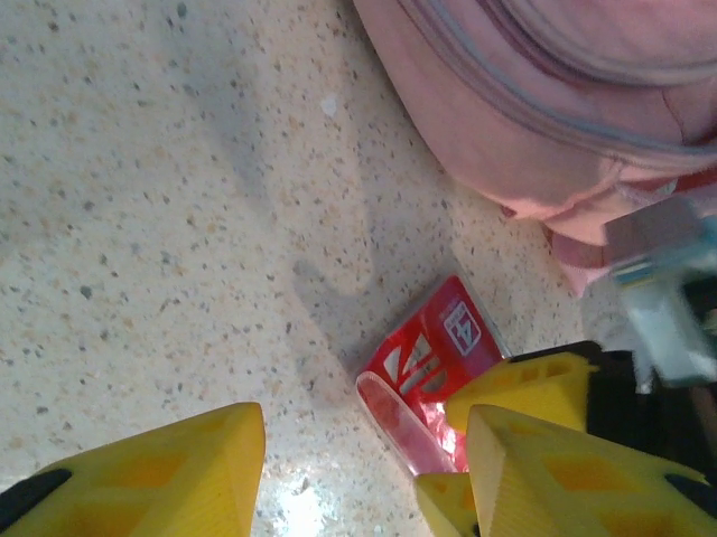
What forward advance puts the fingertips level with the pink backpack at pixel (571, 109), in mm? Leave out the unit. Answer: 114
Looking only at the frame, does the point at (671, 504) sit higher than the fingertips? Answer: no
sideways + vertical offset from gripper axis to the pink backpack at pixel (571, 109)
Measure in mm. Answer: 80 right, then 51 up
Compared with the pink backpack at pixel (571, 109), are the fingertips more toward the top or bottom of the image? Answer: bottom
